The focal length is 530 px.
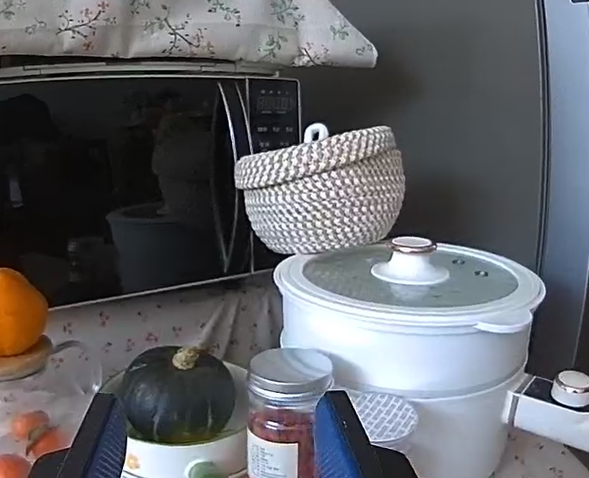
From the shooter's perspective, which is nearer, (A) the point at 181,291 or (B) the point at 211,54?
(B) the point at 211,54

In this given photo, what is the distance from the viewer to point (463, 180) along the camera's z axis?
0.67 meters

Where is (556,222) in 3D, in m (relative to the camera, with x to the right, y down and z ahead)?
(0.309, -0.023, 0.568)

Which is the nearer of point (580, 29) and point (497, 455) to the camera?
point (497, 455)

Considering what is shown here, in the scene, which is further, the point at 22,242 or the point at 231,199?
the point at 231,199

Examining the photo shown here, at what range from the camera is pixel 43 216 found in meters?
0.49

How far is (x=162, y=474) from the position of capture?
0.36 metres

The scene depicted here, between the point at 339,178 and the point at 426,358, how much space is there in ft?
0.60

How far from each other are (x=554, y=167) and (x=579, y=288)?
14.1 centimetres

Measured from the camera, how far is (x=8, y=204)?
0.46 m

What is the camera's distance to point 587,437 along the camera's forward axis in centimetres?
33.5

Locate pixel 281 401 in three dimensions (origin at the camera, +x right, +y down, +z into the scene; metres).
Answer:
(-0.007, 0.102, 0.324)

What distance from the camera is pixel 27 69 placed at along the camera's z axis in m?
0.45

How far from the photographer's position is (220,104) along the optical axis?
0.58 metres

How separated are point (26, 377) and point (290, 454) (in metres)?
0.22

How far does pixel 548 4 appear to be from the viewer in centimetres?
52.7

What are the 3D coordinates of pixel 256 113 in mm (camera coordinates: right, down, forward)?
(-42, -147, 605)

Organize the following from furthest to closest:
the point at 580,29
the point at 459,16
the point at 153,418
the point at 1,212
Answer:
the point at 459,16 → the point at 580,29 → the point at 1,212 → the point at 153,418

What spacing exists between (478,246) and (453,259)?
0.19 metres

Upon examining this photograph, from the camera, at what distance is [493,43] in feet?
1.97

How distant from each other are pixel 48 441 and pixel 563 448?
0.50 metres

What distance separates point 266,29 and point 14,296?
39.4cm

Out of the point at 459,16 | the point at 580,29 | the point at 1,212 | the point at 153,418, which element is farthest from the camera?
the point at 459,16
